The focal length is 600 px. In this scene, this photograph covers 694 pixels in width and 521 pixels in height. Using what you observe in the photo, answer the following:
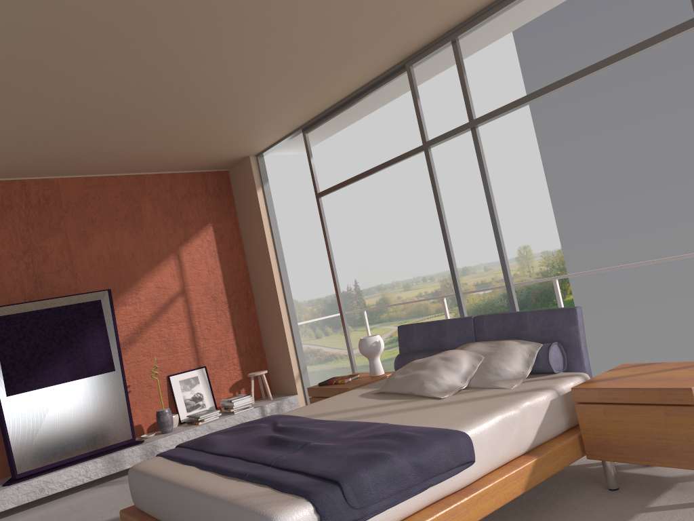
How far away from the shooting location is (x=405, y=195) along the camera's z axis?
24075mm

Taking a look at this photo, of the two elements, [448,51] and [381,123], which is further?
[381,123]

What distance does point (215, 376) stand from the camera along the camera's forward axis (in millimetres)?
7078

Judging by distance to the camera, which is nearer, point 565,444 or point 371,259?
point 565,444

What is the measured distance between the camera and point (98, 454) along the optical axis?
19.0 ft

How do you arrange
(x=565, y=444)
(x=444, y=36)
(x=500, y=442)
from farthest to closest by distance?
(x=444, y=36), (x=565, y=444), (x=500, y=442)

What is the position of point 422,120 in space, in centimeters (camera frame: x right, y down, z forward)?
(64, -118, 508)

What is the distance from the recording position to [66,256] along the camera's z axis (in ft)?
20.7

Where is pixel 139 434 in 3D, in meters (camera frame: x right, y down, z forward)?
(-2.22, 1.87, 6.46)

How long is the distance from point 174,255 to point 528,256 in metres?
19.1

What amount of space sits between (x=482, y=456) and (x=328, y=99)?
12.7 feet

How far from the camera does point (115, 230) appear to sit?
667 cm

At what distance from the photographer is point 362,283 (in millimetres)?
23974

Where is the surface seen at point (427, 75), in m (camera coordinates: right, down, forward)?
(0.76, -1.74, 5.67)

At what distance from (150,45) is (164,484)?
2.71 metres

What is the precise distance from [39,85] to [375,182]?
66.7 feet

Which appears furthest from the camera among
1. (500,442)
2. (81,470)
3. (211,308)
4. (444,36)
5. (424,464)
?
(211,308)

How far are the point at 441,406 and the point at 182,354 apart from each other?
4226 millimetres

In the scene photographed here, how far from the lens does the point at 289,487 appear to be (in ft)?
8.04

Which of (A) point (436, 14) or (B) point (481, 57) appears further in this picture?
(B) point (481, 57)

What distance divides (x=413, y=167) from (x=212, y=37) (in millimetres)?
20547

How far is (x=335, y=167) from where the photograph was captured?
79.5ft

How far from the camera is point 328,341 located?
2393 centimetres
